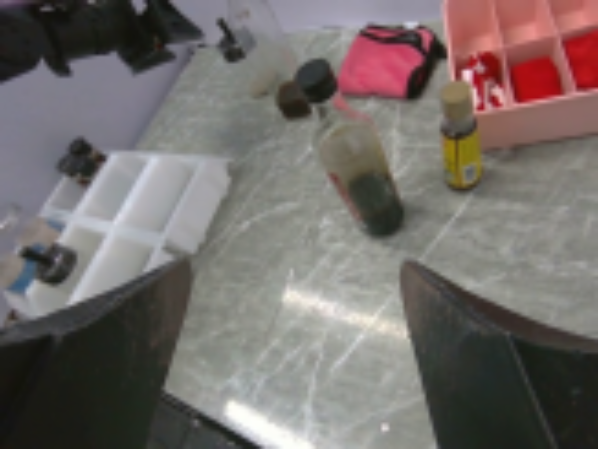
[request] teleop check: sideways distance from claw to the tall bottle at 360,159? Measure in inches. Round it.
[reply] 2 inches to the right.
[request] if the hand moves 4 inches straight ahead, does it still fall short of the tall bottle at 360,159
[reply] Yes.
